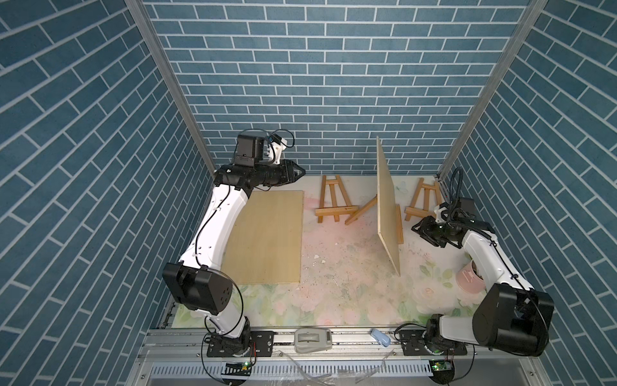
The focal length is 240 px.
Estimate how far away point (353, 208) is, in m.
1.050
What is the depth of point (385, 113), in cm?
100.4
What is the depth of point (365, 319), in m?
0.803
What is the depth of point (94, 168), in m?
0.589
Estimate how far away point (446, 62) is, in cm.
85.0
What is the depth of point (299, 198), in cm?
112.5
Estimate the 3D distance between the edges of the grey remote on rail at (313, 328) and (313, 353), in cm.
7.7
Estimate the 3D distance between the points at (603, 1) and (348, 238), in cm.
95.7
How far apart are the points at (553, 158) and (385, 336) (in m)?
0.719
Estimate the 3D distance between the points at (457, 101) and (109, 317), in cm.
136.3
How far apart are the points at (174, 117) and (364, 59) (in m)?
0.752
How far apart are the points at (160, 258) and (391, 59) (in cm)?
107.6
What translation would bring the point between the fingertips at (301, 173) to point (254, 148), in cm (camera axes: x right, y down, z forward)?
-10.3, -4.7, -17.1
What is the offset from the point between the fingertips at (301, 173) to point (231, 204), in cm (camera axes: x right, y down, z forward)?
-12.6, 8.9, -25.7
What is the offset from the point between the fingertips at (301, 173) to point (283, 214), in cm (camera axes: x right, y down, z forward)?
-10.4, 15.3, 30.5
